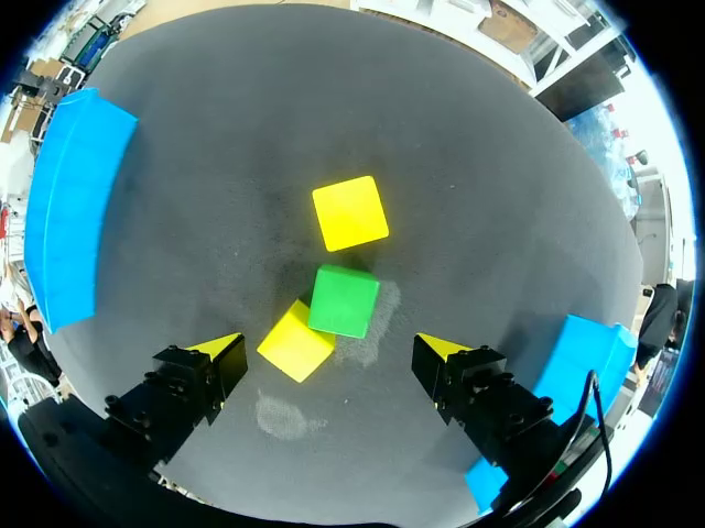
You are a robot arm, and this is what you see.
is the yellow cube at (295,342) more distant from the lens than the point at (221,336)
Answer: no
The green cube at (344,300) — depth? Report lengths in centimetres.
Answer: approximately 10 centimetres
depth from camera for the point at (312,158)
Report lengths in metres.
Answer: approximately 0.13 metres
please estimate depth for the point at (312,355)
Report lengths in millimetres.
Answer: approximately 108 millimetres
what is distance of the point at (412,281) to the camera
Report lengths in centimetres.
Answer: approximately 13 centimetres
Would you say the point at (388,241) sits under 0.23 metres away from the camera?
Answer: yes
